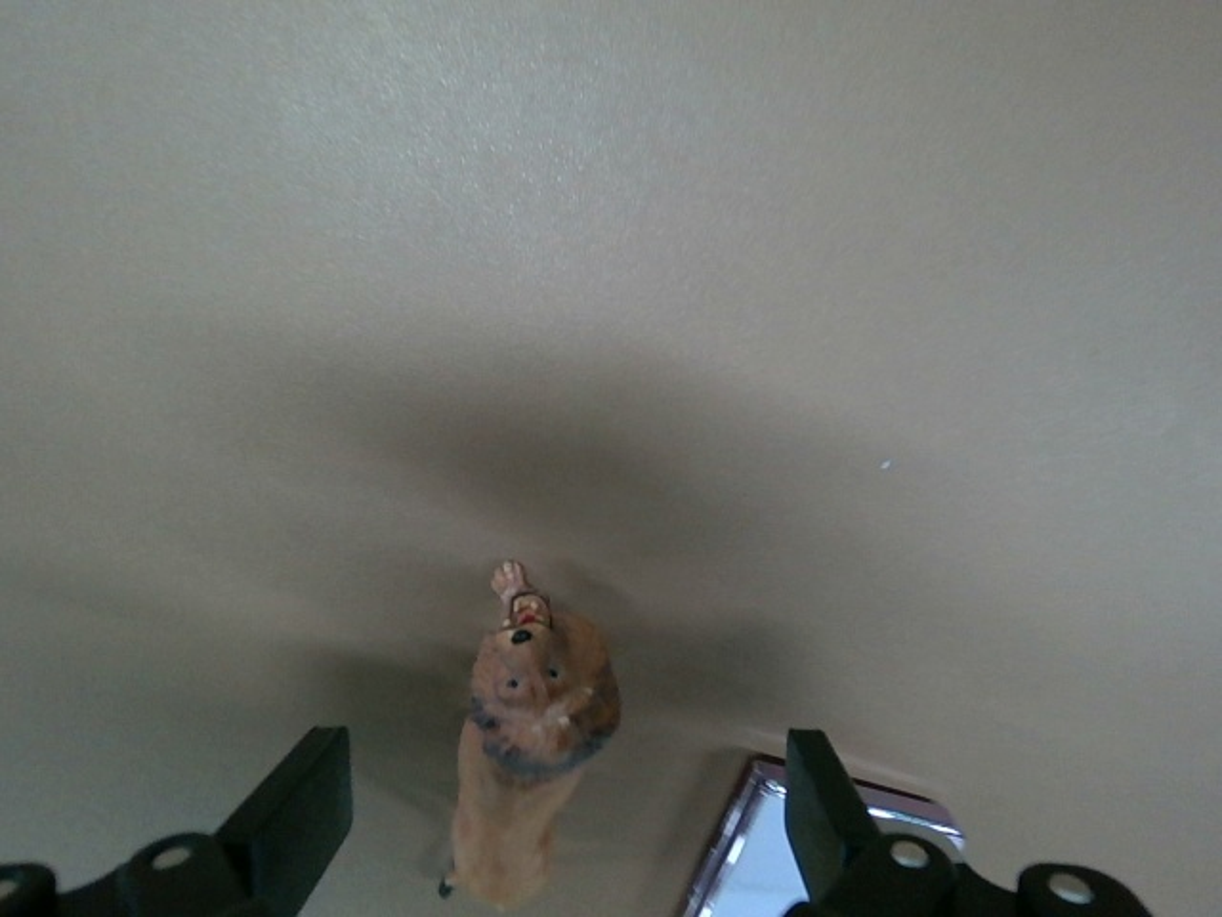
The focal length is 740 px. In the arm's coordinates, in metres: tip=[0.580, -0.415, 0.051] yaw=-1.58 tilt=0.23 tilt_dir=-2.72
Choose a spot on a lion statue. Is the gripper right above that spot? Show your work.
Lion statue: at (531, 746)
Where the gripper would land: (570, 746)
Offset right in the image ≈ -0.008 m
Offset up in the image ≈ 0.007 m
Image right, in the arm's axes = (cos(yaw), sin(yaw)) = (cos(-1.58), sin(-1.58)) = (-0.009, -1.000)
Image up, in the arm's axes = (-sin(yaw), cos(yaw)) = (1.000, -0.009)
Move = offset right × image right + offset up × image up = -0.008 × (-0.009, -1.000) + 0.007 × (1.000, -0.009) = (0.007, 0.008) m
New position = tip + move = (0.580, -0.415) + (0.007, 0.008) = (0.587, -0.407) m
Distance to move = √(0.007² + 0.008²) = 0.011 m
Lined up (within 0.02 m)? 0.011 < 0.02, so yes
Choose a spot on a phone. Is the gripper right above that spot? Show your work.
Phone: at (758, 866)
Where the gripper would land: (570, 746)
Offset right in the image ≈ 0.059 m
Offset up in the image ≈ -0.086 m
Image right, in the arm's axes = (cos(yaw), sin(yaw)) = (cos(-1.58), sin(-1.58)) = (-0.009, -1.000)
Image up, in the arm's axes = (-sin(yaw), cos(yaw)) = (1.000, -0.009)
Move = offset right × image right + offset up × image up = 0.059 × (-0.009, -1.000) + (-0.086) × (1.000, -0.009) = (-0.087, -0.058) m
New position = tip + move = (0.580, -0.415) + (-0.087, -0.058) = (0.493, -0.473) m
Distance to move = √((-0.087)² + (-0.058)²) = 0.105 m
Lined up (within 0.02 m)? 0.105 ≥ 0.02, so no
